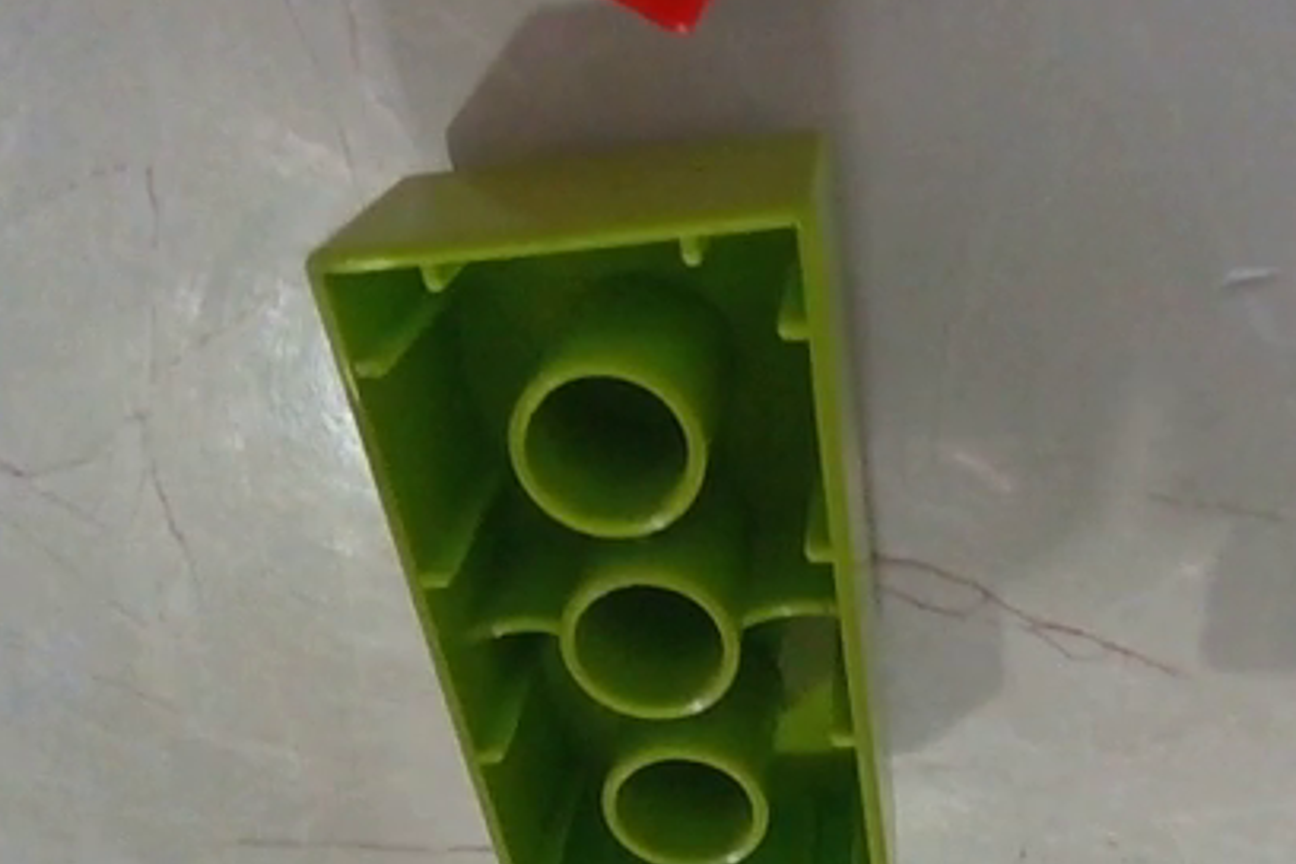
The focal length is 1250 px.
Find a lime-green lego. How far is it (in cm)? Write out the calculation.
Position in the image: (589, 347)
Endpoints: (415, 591), (860, 540)
Span in the image = sqrt((860 - 415)^2 + (591 - 540)^2) = 448 px
Actual span: about 3.3 cm
Distance from the camera = focal length * actual span / span in the image = 1250 * 3.3 / 448 = 9.2 cm
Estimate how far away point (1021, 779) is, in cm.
12.2
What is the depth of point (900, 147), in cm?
9.2
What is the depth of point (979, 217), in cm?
9.4
